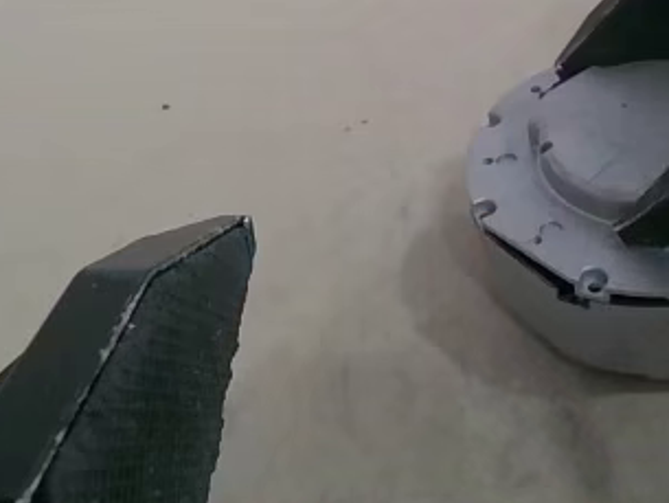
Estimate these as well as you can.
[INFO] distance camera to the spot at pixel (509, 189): 19 centimetres.
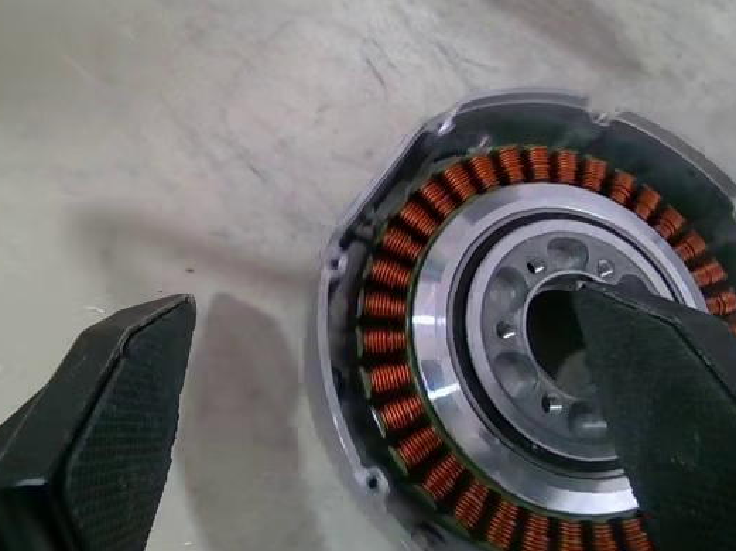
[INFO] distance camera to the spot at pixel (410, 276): 11 centimetres.
